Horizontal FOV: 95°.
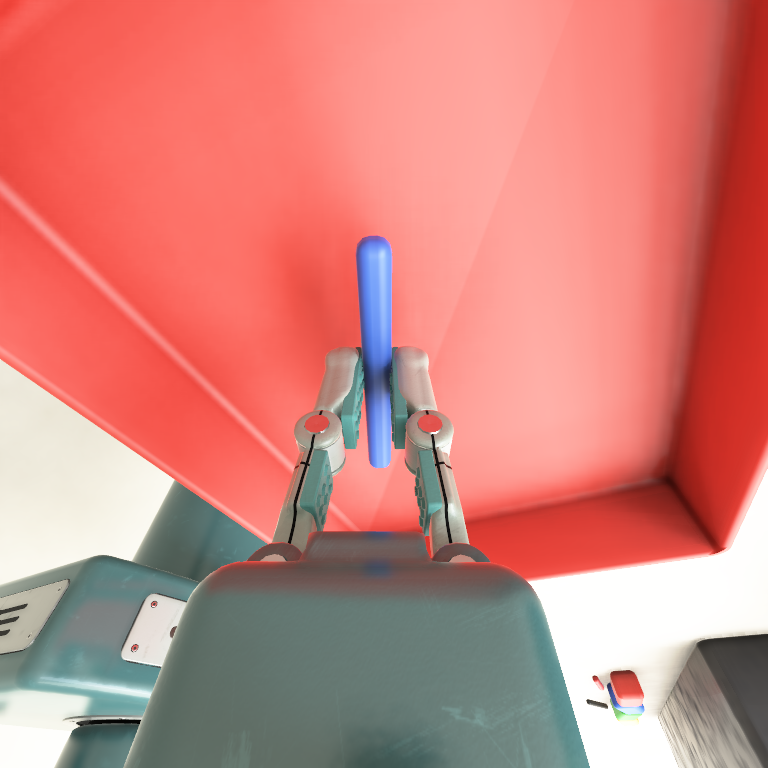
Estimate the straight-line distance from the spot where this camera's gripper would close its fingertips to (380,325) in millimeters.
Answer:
22

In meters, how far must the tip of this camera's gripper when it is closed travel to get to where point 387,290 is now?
0.033

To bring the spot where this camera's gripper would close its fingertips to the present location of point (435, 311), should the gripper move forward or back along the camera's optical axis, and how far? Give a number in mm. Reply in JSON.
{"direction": "forward", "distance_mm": 22}

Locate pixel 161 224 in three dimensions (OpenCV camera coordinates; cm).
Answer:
(-7.6, -5.5, 12.1)

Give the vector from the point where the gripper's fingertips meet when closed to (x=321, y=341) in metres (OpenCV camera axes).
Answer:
(-0.025, -0.018, 0.033)

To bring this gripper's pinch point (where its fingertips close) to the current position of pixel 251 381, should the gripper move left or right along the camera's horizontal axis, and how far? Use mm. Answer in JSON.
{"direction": "left", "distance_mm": 61}

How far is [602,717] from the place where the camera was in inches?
39.74

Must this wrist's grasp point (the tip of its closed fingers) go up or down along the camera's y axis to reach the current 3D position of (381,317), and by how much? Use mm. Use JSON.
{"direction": "up", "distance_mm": 20}

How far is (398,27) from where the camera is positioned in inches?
3.51

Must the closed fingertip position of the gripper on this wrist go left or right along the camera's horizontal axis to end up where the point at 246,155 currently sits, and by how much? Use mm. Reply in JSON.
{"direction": "left", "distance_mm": 39}

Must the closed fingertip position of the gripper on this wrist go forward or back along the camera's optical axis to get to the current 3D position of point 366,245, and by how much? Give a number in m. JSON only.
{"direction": "back", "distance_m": 0.027}

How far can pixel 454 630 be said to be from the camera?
49 millimetres

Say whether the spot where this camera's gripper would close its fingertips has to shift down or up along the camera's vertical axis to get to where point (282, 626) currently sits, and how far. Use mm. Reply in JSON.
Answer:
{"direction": "down", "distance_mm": 34}

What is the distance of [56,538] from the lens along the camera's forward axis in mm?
791

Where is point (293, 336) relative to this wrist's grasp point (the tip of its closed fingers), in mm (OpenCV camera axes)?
(-36, -20, 31)

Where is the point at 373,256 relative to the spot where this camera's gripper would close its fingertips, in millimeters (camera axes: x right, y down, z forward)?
(0, -34, -27)

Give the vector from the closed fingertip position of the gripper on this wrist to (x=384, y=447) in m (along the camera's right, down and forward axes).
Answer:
(0.003, 0.026, 0.026)

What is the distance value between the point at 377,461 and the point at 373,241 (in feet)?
0.302
